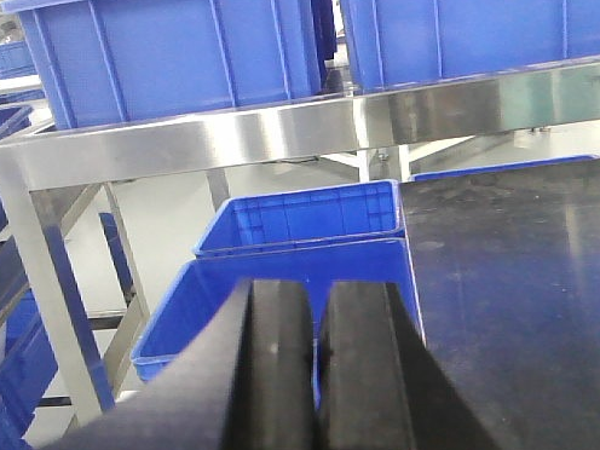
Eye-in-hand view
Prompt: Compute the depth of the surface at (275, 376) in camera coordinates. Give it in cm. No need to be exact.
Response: 9 cm or so.

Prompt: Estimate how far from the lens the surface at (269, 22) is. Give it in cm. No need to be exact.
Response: It's 65 cm away.

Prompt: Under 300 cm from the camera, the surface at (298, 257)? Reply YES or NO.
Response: YES.

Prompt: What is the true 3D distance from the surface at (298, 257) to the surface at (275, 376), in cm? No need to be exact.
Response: roughly 104 cm

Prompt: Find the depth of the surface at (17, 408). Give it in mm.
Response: Looks like 1181 mm.

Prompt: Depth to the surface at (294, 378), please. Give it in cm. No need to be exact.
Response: Close to 9 cm.

